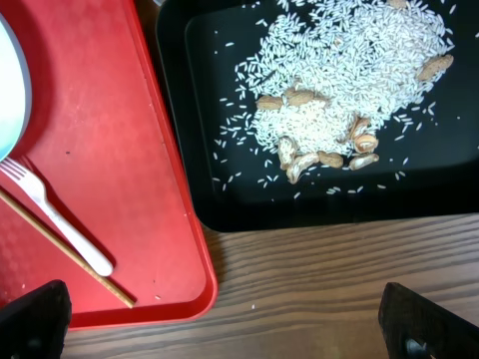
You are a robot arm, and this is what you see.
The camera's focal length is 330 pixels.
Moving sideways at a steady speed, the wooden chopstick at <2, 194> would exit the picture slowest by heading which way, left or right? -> right
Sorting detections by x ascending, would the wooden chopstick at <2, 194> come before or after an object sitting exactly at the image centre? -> before
